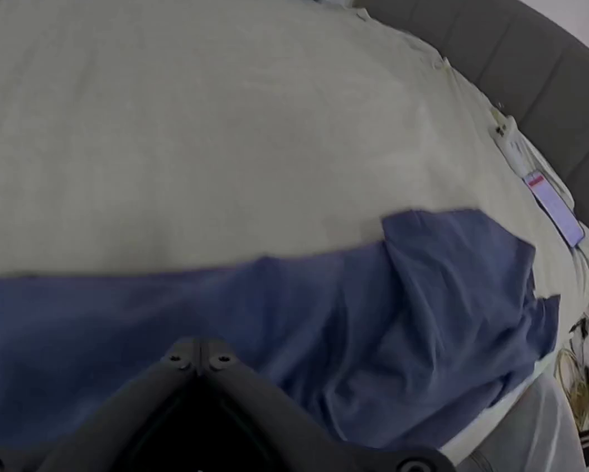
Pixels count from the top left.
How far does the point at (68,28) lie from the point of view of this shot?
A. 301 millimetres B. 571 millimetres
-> A.
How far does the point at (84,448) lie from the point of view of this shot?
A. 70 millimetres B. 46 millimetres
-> B.
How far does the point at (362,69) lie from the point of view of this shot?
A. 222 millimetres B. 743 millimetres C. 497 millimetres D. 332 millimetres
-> C.
